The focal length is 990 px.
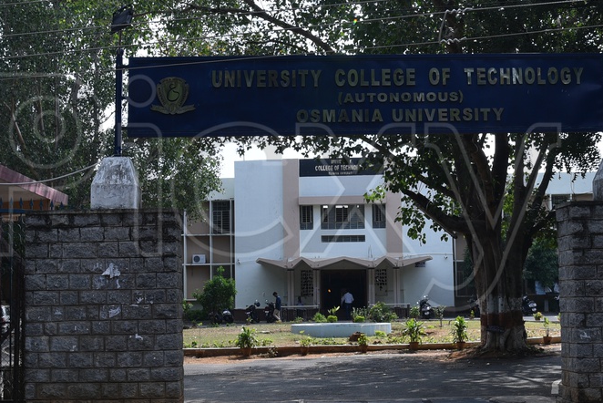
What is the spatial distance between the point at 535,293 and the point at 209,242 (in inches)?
737

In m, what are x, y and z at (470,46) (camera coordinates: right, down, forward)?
(3.43, -3.16, 20.27)

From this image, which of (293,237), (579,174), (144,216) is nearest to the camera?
(144,216)

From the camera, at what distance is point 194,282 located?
49.7m

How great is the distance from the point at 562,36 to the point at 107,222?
11.3 metres

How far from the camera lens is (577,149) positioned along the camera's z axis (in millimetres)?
21938

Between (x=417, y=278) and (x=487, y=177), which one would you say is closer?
(x=487, y=177)

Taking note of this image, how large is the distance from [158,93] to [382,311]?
2444 centimetres

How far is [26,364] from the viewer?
40.0 feet

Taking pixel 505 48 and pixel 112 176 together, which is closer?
pixel 112 176

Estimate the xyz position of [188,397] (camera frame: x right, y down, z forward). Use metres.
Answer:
(-1.81, 3.11, 15.81)

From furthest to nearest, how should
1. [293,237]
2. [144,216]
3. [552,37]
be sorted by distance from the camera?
[293,237], [552,37], [144,216]

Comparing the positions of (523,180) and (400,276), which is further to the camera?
(400,276)

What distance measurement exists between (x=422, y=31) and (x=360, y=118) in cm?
821

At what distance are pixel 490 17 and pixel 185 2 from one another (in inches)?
274

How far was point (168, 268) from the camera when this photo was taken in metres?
12.0

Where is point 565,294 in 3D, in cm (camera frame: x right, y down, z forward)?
(329, 116, 1249)

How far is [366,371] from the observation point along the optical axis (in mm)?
20235

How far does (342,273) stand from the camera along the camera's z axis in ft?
159

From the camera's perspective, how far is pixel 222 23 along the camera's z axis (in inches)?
883

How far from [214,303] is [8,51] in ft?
59.5

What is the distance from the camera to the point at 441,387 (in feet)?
54.9

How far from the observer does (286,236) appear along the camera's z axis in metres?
46.9
